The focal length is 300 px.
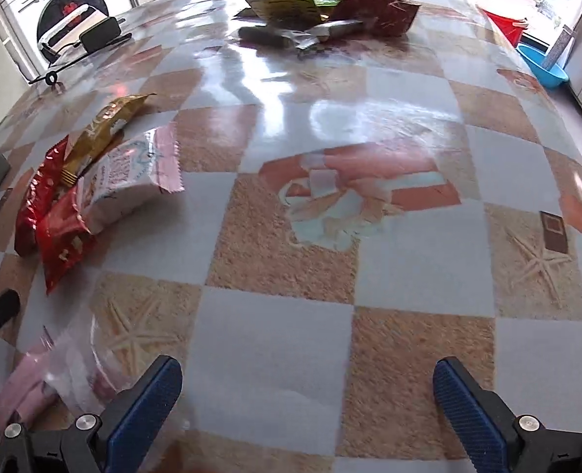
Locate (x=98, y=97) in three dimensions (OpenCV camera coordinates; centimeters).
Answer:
(-19.7, -14.9, 24.2)

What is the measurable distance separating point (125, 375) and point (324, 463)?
0.10 metres

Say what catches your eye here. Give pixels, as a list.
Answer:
- clear packet (72, 368)

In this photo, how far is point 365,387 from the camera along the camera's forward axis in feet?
0.34

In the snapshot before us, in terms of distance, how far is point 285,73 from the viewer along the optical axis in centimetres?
20.8

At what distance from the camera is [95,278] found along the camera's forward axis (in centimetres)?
13.9

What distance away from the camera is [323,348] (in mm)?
113

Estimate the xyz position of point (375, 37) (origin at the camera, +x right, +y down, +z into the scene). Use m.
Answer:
(0.077, -0.195, 0.238)

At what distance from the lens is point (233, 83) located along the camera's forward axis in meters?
0.21

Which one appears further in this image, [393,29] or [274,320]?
[393,29]

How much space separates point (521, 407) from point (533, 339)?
3.2cm

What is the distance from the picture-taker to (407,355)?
4.24 inches

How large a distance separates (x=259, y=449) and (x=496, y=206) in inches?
6.47

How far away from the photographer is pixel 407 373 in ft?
0.34

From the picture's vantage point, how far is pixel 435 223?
134 millimetres

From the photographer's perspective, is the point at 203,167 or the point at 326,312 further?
the point at 203,167

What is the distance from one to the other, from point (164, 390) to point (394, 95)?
21.3cm

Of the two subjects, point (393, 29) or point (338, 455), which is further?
point (393, 29)
